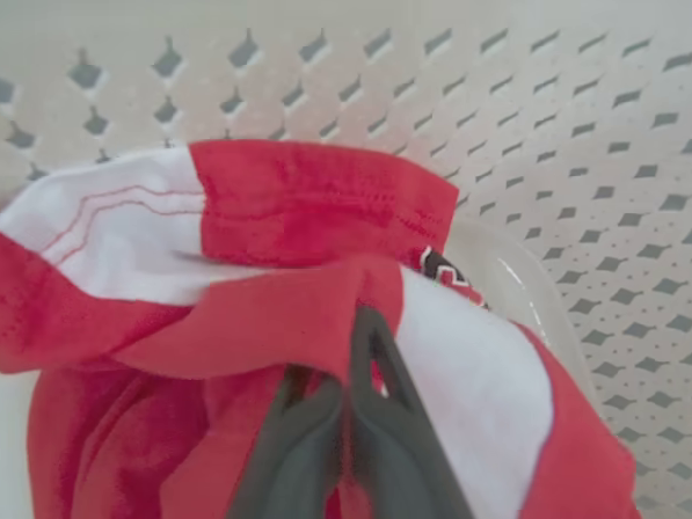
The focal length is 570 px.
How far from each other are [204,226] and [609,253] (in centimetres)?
11.5

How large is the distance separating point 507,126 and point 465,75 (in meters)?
0.028

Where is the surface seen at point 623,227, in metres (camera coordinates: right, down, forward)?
(0.077, -0.009, 0.157)

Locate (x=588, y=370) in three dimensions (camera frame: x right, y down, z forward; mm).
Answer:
(79, 36, 187)

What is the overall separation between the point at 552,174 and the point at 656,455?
9.2cm

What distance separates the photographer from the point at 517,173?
0.162m

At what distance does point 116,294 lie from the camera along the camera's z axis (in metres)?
0.122

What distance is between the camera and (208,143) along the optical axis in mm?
119

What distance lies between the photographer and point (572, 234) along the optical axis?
0.565ft

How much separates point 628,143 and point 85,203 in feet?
0.409

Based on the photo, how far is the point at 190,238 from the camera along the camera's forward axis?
0.128m

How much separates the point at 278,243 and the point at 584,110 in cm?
7.8

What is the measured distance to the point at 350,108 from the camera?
12.0cm

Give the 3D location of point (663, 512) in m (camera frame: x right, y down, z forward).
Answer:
(0.097, 0.078, 0.173)

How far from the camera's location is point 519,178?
0.164 meters

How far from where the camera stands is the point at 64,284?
120 millimetres

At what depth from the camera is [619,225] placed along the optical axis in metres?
0.158

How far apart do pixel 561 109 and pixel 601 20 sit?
0.031 meters
